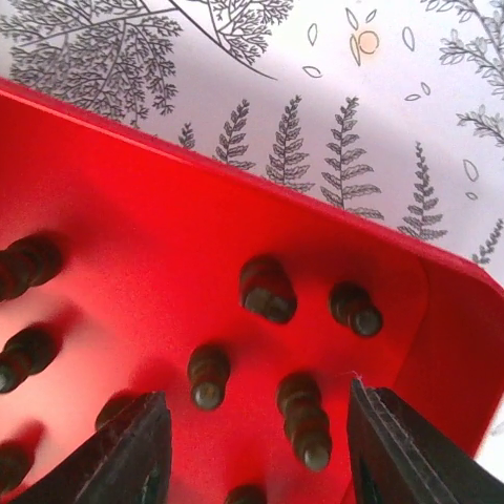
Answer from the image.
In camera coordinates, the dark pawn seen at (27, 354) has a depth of 5.7 in.
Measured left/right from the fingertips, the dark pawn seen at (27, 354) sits 3.1 in to the left.
